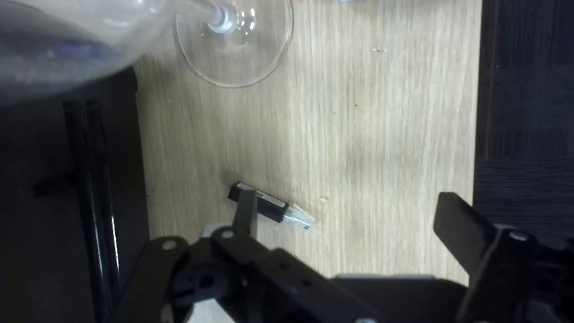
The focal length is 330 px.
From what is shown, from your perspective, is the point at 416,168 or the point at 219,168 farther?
the point at 219,168

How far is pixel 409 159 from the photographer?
20.1 centimetres

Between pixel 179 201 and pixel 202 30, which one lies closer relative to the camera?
pixel 202 30

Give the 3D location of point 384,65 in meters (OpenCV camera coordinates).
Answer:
(0.057, -0.057, 0.191)

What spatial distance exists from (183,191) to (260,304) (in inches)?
6.24

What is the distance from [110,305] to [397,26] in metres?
0.249

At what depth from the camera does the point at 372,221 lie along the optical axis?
215mm

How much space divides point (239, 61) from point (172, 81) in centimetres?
4.9

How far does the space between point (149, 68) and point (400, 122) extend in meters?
0.167

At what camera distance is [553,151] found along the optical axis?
32.58 inches

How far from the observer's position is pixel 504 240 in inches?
4.41

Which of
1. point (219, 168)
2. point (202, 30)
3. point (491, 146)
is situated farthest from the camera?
point (491, 146)

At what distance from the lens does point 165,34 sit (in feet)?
0.701

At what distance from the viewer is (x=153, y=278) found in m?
0.092

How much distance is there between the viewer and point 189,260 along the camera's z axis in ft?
0.355

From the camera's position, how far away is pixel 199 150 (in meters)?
0.228

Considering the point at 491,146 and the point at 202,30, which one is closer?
the point at 202,30

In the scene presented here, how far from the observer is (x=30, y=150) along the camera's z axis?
0.158 meters

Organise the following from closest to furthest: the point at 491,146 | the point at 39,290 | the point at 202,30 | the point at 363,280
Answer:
the point at 363,280, the point at 39,290, the point at 202,30, the point at 491,146

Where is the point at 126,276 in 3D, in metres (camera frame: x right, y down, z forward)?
(-0.112, 0.079, 0.229)

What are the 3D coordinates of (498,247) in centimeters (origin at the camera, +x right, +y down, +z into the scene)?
(6.6, 2.6, 10.2)

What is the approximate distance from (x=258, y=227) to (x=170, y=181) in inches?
2.86

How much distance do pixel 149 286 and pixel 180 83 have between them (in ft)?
0.526
